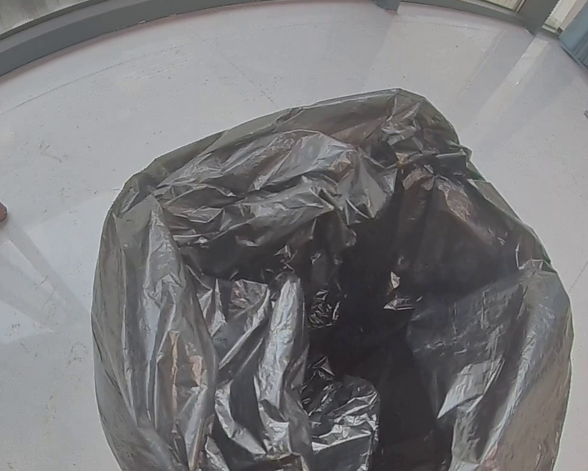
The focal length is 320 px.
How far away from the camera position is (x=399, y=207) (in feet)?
0.537

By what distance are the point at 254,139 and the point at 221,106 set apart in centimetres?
43.3

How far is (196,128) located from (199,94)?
0.089 meters

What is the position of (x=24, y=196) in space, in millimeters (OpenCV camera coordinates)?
(-365, -78, 349)

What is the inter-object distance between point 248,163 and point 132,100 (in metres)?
0.474

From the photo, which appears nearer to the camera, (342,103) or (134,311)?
(134,311)

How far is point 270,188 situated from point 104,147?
41.2 cm

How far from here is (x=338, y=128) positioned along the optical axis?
145mm

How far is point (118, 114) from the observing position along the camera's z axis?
462 mm

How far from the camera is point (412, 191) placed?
17.0 centimetres

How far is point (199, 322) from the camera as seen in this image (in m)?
0.090

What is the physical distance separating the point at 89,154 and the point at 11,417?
14.96 inches

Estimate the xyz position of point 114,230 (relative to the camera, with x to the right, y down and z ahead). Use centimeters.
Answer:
(-6.4, -0.4, 10.5)

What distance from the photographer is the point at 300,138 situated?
0.449 feet

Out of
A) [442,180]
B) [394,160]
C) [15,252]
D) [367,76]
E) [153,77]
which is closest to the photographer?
[394,160]

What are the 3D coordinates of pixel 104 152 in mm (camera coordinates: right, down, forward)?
(-264, -137, 419)

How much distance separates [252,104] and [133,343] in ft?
1.719

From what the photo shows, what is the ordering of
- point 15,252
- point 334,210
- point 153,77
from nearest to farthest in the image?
point 334,210
point 15,252
point 153,77

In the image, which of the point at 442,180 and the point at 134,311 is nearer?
the point at 134,311

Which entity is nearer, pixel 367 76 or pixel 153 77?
pixel 153 77

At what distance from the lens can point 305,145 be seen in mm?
136

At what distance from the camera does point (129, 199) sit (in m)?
0.118

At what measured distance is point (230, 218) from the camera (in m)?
0.120
